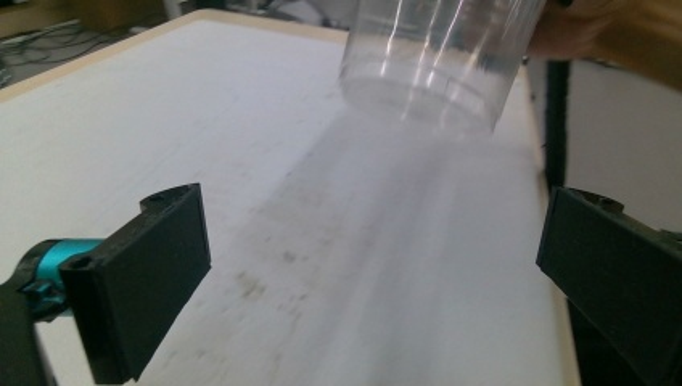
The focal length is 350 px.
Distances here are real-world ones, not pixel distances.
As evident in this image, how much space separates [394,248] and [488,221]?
8.1 centimetres

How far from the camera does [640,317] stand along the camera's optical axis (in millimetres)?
68

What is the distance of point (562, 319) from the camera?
0.204 meters

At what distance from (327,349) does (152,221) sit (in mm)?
138

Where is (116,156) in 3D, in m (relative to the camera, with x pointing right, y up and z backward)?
(-0.185, 0.029, -0.287)

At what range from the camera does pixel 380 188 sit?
0.929ft

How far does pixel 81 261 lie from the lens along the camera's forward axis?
0.057m

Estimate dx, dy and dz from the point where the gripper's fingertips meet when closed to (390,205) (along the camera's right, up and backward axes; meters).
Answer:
(0.028, -0.004, -0.156)

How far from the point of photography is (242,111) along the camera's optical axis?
356 millimetres

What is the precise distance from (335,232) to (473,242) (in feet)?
0.322

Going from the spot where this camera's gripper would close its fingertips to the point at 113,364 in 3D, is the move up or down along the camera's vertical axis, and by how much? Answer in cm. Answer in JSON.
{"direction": "down", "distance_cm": 2.3}

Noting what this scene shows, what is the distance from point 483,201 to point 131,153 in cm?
29.5

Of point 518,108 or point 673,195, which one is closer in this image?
point 518,108

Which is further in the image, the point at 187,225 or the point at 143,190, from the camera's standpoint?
the point at 143,190

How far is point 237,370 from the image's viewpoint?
6.71 inches

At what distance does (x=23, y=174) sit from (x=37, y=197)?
34 millimetres

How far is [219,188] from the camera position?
268 mm

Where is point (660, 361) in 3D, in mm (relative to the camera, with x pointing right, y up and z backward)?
(59, -31, -64)

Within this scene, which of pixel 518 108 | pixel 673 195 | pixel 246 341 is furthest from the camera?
pixel 673 195

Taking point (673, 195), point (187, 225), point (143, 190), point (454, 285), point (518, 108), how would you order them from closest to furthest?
point (187, 225), point (454, 285), point (143, 190), point (518, 108), point (673, 195)

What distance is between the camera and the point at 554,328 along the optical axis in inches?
7.83

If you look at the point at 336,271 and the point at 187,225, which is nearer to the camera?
the point at 187,225

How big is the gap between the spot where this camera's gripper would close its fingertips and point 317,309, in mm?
107

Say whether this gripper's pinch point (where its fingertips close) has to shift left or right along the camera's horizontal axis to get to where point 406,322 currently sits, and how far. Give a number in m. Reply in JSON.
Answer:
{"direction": "right", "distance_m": 0.027}

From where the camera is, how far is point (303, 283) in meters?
0.210

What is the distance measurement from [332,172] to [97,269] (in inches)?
9.54

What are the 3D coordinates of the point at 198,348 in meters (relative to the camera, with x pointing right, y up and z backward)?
(-0.072, -0.080, -0.177)
